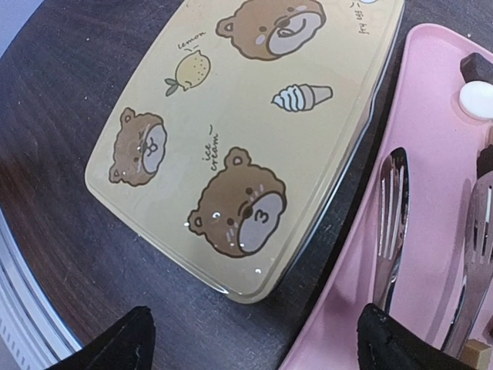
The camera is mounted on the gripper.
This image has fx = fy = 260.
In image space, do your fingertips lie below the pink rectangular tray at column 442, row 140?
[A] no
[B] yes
B
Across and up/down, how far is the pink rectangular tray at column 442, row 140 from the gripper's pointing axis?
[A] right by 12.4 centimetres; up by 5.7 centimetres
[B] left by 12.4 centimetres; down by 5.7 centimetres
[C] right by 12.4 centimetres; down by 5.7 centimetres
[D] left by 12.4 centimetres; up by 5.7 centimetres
A
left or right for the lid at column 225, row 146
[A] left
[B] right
A
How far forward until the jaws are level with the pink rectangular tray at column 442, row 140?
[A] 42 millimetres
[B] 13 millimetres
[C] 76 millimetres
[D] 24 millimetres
C
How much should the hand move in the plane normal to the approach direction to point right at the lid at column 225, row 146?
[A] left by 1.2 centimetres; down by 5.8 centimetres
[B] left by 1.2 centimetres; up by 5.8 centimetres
B
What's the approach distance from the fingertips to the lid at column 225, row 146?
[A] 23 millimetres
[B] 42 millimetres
B
